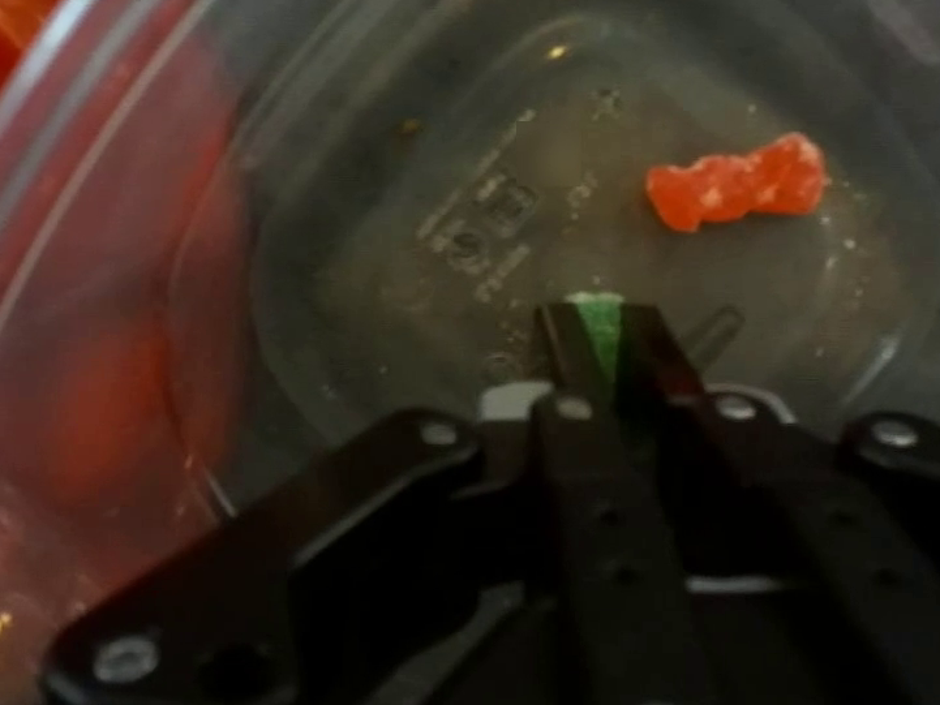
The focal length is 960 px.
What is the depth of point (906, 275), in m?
0.172
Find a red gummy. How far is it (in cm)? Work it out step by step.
Location: (734, 184)
Edges: (654, 209), (825, 167)
Span in the image = √((825 − 654)² + (209 − 167)²) = 176 px
Physical span ≈ 3.0 cm
Distance = focal length × physical span / span in the image = 960 × 3.0 / 176 = 16.4 cm
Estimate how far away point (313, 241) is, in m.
0.171
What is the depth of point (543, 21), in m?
0.162
